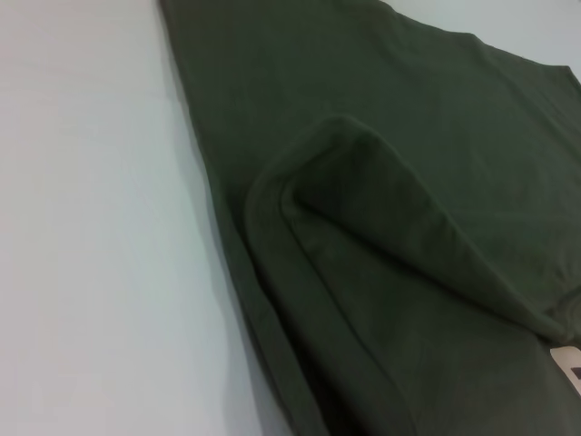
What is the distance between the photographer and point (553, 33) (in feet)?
2.504

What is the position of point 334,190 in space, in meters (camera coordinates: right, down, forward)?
(0.027, -0.017, 0.301)

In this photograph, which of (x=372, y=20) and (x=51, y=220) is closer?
(x=51, y=220)

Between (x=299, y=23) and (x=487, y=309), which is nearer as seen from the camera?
(x=487, y=309)

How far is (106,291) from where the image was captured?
21.2 cm

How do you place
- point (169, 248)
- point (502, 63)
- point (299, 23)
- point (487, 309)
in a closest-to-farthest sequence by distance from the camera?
point (169, 248)
point (487, 309)
point (299, 23)
point (502, 63)

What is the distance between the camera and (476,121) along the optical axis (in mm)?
461

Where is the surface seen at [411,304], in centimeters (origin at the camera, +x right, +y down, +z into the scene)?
(6.6, 4.4, 28.9)

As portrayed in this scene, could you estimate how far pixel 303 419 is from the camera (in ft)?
0.693

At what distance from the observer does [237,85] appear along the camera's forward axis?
0.338 meters

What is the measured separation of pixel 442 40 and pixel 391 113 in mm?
191

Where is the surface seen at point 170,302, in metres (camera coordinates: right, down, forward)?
(-0.046, 0.032, 0.221)

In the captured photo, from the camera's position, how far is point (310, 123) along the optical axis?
0.348 meters

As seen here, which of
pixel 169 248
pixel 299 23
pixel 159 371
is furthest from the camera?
pixel 299 23

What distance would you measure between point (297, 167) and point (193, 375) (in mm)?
129

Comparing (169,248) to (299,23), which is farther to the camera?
(299,23)

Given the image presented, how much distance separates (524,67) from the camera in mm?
607

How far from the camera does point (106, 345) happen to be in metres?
0.198

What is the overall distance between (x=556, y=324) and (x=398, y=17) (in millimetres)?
332

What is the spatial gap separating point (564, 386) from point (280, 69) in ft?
0.835

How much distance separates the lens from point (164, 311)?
0.217 meters

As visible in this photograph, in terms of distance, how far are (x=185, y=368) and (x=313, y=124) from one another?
0.629 feet

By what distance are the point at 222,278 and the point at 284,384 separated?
2.07 inches
